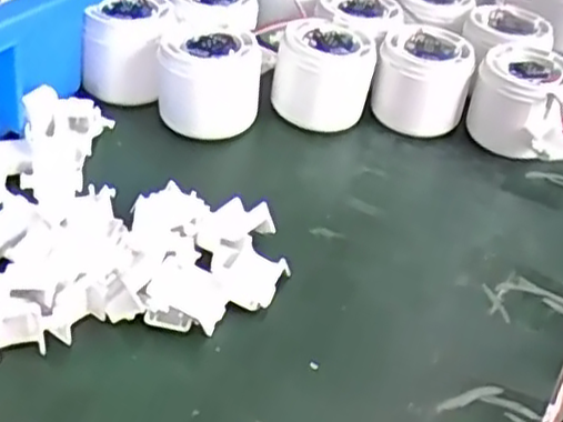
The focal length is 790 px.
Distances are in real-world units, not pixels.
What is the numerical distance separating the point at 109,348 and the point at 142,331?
0.01 meters

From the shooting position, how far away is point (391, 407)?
32.9 centimetres

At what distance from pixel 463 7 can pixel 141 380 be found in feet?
1.13

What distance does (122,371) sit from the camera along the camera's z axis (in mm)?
329

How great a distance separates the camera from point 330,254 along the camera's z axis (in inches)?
15.46

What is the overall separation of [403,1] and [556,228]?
188 millimetres

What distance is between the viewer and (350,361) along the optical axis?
343 mm

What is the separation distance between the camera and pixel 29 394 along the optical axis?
0.31 m

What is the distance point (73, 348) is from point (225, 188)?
16.2 cm

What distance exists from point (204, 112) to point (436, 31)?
16.3 cm

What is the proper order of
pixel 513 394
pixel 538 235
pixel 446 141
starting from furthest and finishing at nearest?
pixel 446 141 > pixel 538 235 > pixel 513 394

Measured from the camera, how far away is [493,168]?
1.549ft

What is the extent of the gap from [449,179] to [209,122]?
0.14 meters

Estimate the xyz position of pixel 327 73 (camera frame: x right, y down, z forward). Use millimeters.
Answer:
(26, -79, 449)

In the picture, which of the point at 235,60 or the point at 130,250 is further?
the point at 235,60

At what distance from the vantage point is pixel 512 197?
45.2 centimetres

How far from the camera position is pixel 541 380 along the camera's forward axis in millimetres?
338

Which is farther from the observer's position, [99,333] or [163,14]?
[163,14]

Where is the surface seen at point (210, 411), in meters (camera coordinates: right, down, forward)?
(-0.028, 0.080, 0.316)

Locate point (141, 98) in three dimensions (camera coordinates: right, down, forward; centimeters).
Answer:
(-8.3, -6.7, 46.7)

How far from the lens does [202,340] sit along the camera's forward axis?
1.122 ft

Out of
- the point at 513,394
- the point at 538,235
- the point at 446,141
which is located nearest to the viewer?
the point at 513,394
